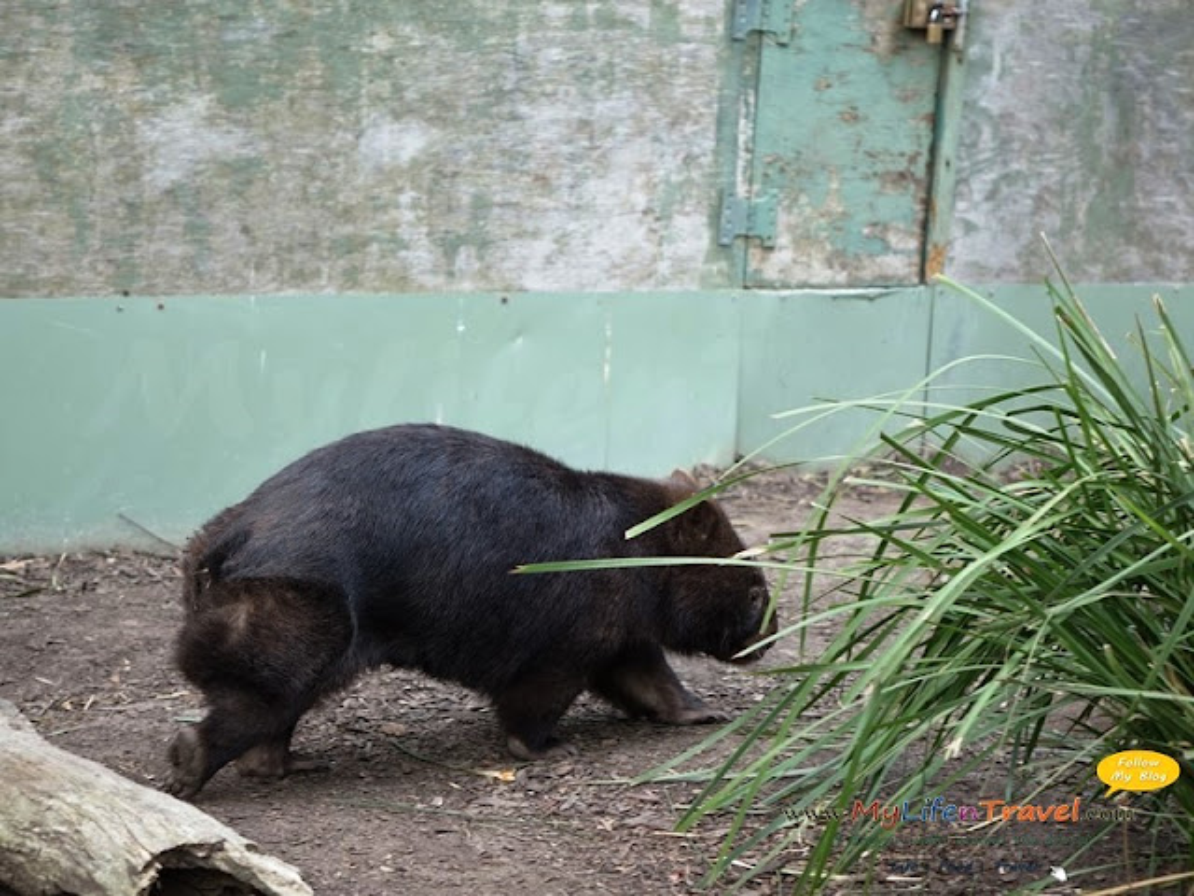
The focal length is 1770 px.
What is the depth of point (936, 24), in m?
8.297
